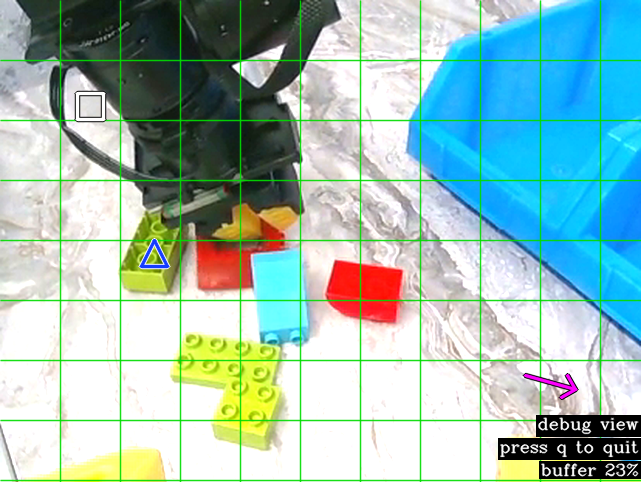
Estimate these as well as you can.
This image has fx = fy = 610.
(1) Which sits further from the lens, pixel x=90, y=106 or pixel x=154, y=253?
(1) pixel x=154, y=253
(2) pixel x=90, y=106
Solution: (2) pixel x=90, y=106
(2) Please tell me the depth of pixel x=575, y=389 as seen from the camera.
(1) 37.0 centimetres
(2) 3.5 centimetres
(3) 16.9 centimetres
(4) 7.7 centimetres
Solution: (1) 37.0 centimetres
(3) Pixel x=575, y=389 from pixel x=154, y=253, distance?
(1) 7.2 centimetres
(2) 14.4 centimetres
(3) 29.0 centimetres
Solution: (3) 29.0 centimetres
